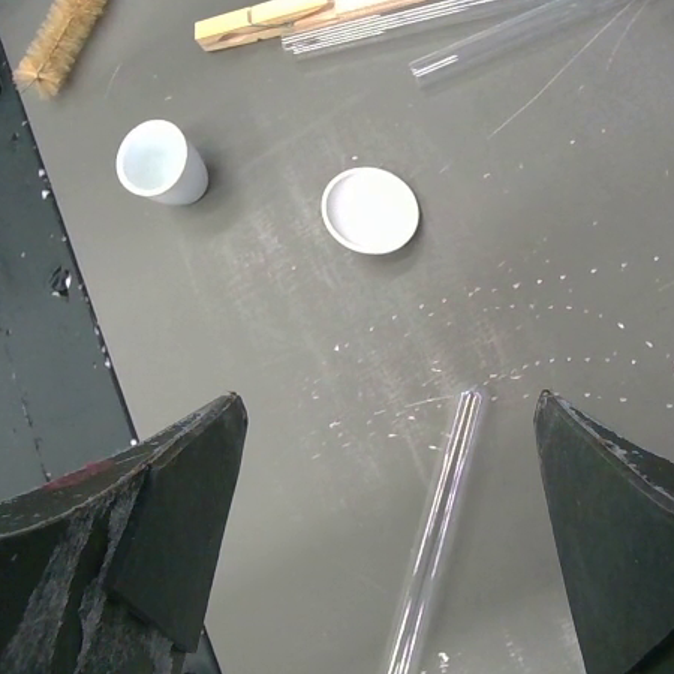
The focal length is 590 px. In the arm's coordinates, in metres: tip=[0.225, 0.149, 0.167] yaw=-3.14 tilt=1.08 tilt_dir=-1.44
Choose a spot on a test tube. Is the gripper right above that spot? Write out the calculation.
Test tube: at (436, 536)
Where the gripper would land: (462, 430)
Offset right in the image ≈ -0.014 m
Offset up in the image ≈ -0.053 m
Image right, in the arm's axes = (cos(yaw), sin(yaw)) = (cos(-3.14), sin(-3.14)) = (-1.000, -0.002)
Image up, in the arm's axes = (-sin(yaw), cos(yaw)) = (0.002, -1.000)
Move = offset right × image right + offset up × image up = -0.014 × (-1.000, -0.002) + (-0.053) × (0.002, -1.000) = (0.014, 0.053) m
New position = tip + move = (0.225, 0.149) + (0.014, 0.053) = (0.239, 0.202) m
Distance to move = √(0.014² + 0.053²) = 0.055 m
Lined up (within 0.02 m)? 0.055 ≥ 0.02, so no
